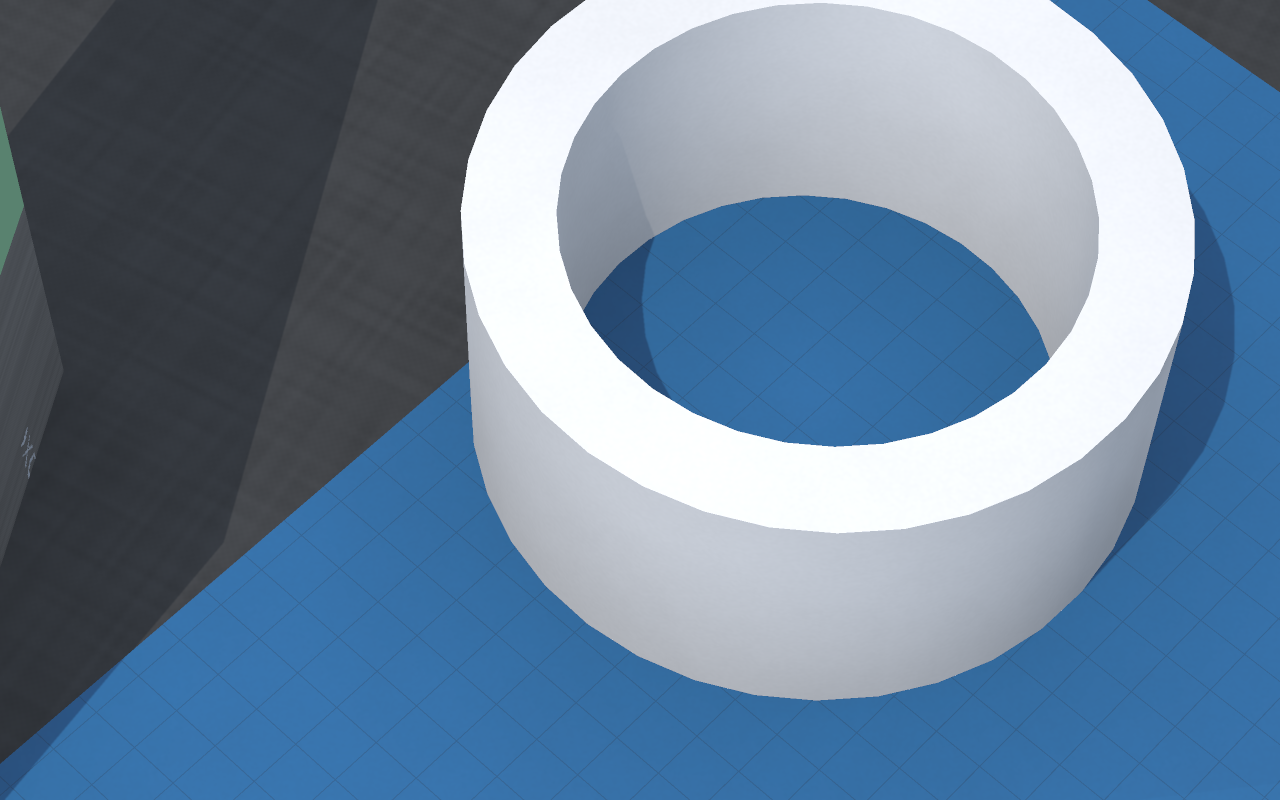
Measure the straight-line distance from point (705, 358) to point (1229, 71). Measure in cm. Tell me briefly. Point (705, 358) and point (1229, 71) sit about 10.2 cm from each other.
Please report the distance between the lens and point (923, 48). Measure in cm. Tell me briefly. The range from the camera to point (923, 48) is 49.8 cm.
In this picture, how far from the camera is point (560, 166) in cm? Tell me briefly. From the viewpoint of this photo, point (560, 166) is 47.8 cm away.
